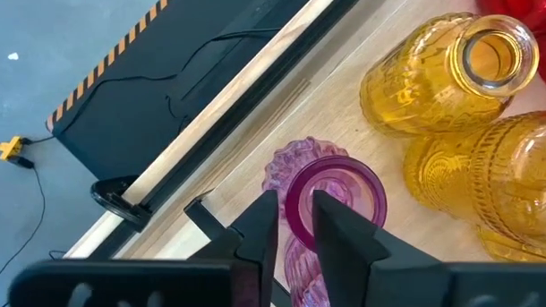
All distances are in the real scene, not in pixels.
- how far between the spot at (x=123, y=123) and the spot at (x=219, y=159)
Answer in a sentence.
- As the crow flies, the spot at (x=123, y=123) to the spot at (x=219, y=159) is 96.3 cm.
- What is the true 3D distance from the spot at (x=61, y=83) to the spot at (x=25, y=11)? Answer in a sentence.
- Measured point to point, the spot at (x=61, y=83) and the spot at (x=25, y=11) are 34.4 cm apart.
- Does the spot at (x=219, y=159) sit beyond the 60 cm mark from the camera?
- No.
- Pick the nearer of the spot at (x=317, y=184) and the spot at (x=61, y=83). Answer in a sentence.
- Looking at the spot at (x=317, y=184) and the spot at (x=61, y=83), the camera sits closer to the spot at (x=317, y=184).
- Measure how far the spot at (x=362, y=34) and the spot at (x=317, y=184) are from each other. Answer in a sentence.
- The 3D distance between the spot at (x=362, y=34) and the spot at (x=317, y=184) comes to 31.2 cm.
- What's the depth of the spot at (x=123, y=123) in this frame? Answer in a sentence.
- The camera depth at the spot at (x=123, y=123) is 115.5 cm.
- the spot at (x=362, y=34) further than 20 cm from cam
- Yes.
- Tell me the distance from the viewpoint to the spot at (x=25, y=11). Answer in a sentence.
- The picture puts the spot at (x=25, y=11) at a depth of 119.8 cm.
